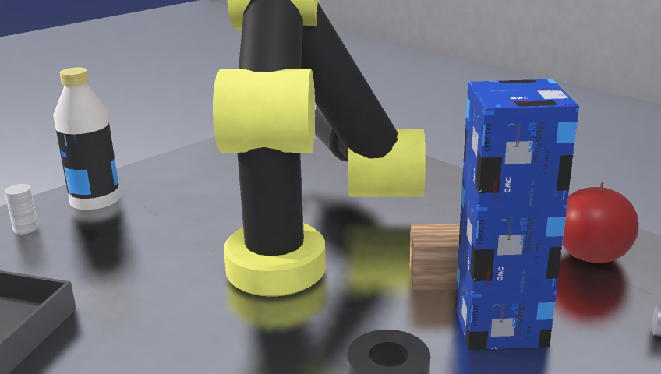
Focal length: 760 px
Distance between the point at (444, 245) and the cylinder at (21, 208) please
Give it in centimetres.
47.2 cm.
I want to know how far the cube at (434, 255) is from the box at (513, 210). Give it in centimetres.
14.3 cm.
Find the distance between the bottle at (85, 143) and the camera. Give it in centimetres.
87.5 cm.
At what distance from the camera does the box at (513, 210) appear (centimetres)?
59.2 cm.
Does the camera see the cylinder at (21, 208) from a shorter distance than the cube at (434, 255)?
No.
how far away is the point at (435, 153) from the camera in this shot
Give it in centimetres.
290.7 cm.
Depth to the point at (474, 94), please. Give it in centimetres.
59.1 cm.
